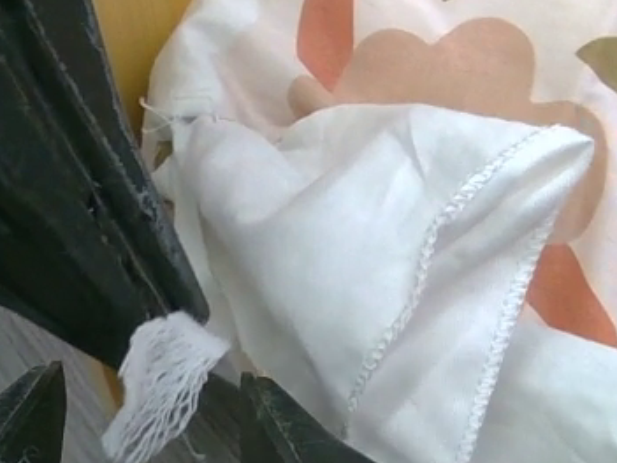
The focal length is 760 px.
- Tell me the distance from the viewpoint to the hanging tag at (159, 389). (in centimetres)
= 10.3
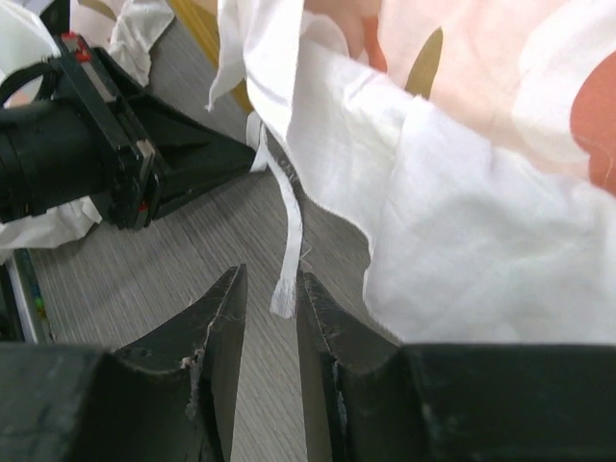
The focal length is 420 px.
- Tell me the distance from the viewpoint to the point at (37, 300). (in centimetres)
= 32.0
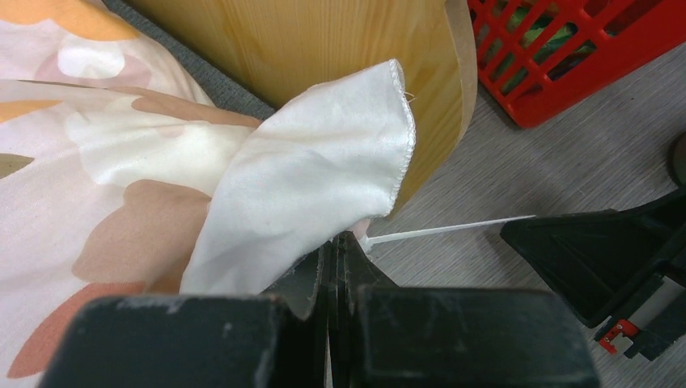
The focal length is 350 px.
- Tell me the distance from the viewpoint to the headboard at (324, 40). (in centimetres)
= 13.2
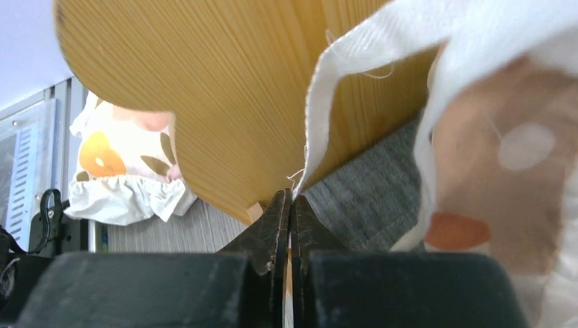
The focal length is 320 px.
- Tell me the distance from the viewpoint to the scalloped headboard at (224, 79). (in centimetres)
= 12.3
